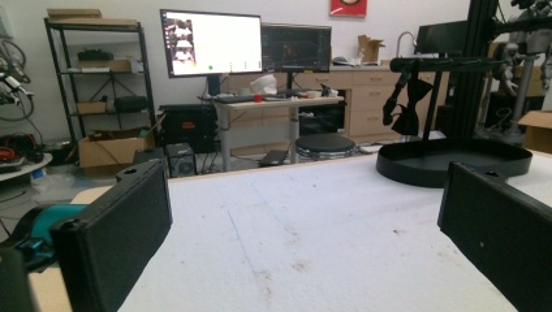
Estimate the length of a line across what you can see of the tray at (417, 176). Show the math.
Actual size: about 29.0 cm
Edges: (376, 168), (531, 155)
Apparent size = sqrt((531 - 376)^2 + (168 - 155)^2) = 156 px
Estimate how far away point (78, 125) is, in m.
2.741
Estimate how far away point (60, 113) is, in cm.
266.9
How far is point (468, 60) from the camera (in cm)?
52.2
